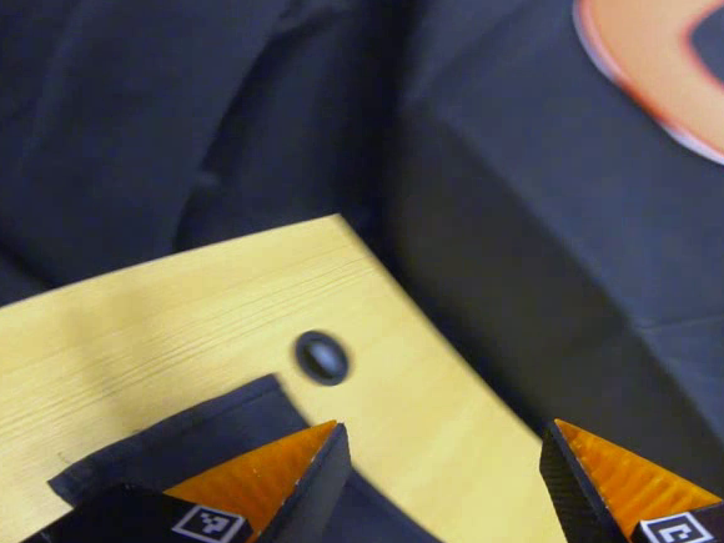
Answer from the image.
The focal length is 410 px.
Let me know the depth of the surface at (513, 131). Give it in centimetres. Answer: 34.8
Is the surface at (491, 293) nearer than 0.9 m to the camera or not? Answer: yes
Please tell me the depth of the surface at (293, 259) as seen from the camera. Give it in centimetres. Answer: 40.7
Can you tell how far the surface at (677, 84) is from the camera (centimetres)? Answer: 24.1
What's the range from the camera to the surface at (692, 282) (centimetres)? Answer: 28.8
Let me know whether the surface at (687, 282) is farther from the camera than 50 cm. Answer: no
